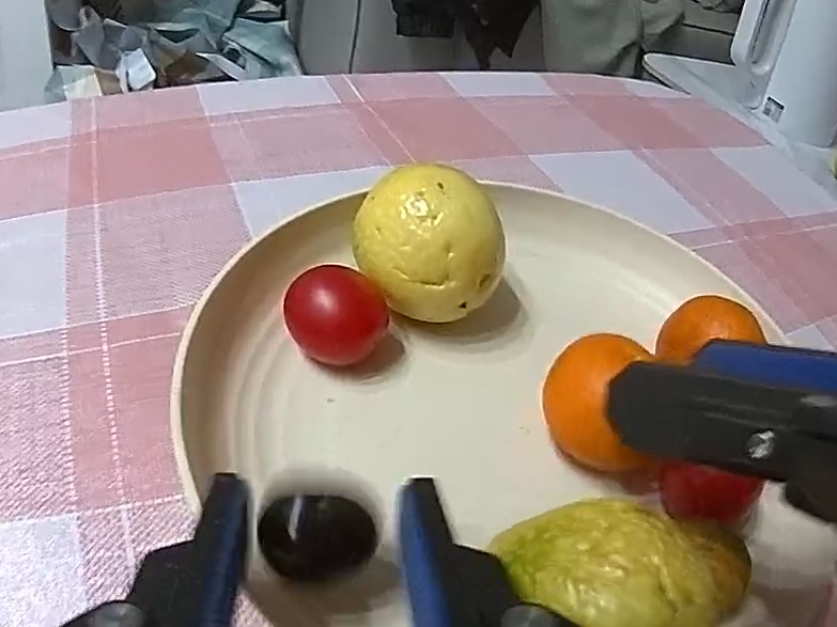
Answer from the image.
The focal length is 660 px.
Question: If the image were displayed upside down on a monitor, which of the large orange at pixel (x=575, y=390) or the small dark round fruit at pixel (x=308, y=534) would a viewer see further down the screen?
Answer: the large orange

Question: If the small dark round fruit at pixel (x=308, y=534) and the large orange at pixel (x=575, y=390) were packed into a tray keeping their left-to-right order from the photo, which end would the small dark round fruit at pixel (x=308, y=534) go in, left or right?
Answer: left

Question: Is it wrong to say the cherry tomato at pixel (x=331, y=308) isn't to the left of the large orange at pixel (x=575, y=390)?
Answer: yes

